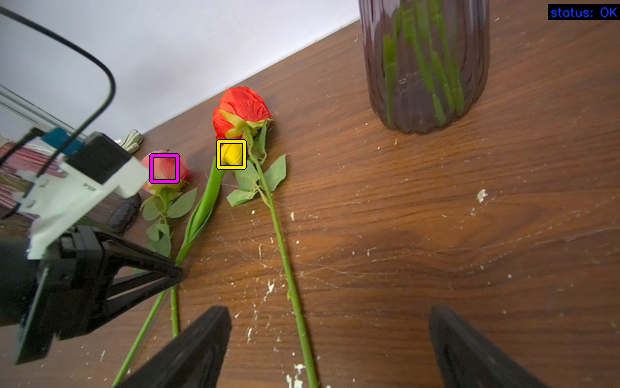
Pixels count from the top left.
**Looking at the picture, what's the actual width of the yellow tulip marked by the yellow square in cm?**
Roughly 4.5 centimeters

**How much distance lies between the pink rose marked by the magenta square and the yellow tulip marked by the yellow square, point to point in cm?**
Roughly 12.5 centimeters

